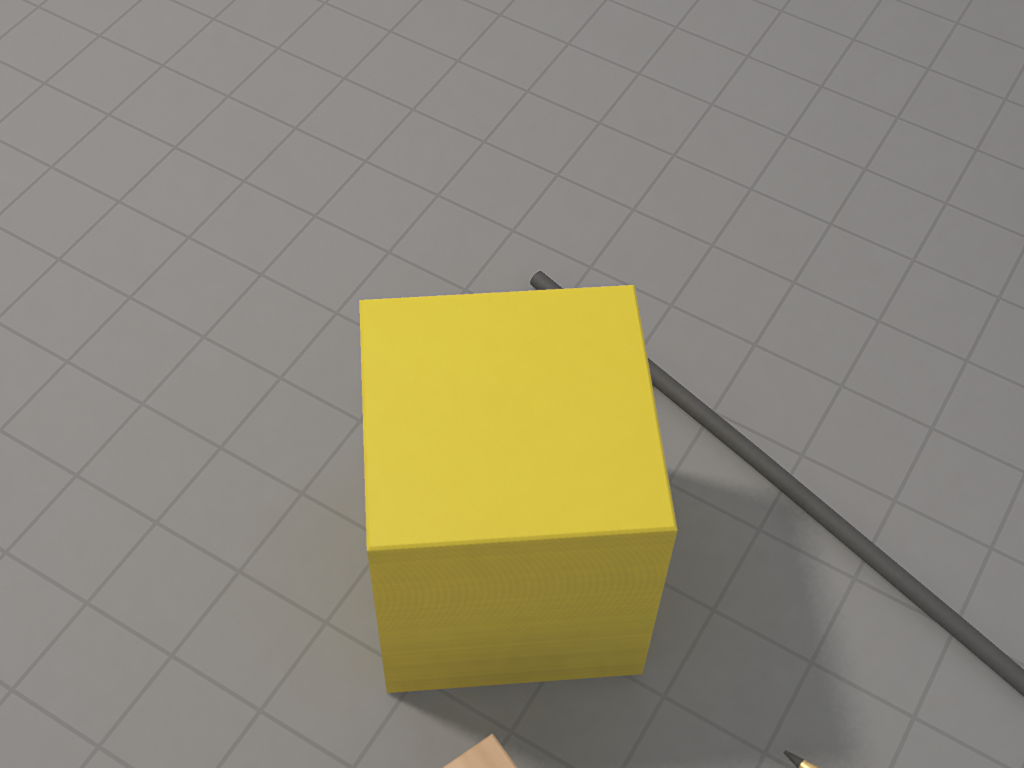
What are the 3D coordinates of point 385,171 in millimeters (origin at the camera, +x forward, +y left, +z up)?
(389, 35, 59)

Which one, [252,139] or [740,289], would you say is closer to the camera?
[740,289]

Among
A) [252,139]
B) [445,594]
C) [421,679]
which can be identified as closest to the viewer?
[445,594]

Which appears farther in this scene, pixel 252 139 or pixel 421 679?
pixel 252 139

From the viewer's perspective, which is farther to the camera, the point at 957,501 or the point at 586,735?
the point at 957,501

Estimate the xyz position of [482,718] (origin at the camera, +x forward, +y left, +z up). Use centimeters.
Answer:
(29.9, 0.6, -7.2)

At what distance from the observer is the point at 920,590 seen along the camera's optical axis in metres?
0.313

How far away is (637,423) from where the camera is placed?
0.864 ft

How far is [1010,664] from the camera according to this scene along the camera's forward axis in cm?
30.4

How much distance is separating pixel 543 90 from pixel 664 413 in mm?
117

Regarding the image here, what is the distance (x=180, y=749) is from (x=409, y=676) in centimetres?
5.1

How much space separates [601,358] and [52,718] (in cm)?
14.1

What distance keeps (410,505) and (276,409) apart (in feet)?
0.329

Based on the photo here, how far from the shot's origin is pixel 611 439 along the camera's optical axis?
0.261 meters

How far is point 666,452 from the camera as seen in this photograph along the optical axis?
1.110 feet

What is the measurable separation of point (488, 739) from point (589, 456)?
0.058 m

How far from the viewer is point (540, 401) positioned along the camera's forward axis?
0.266 meters

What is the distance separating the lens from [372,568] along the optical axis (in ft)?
0.831

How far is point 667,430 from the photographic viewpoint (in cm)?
34.2

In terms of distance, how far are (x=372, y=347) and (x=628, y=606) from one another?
0.236 feet

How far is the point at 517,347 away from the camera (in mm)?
273

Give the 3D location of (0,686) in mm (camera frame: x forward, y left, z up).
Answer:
(301, 111, -65)

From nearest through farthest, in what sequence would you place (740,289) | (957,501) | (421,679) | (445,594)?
(445,594) < (421,679) < (957,501) < (740,289)
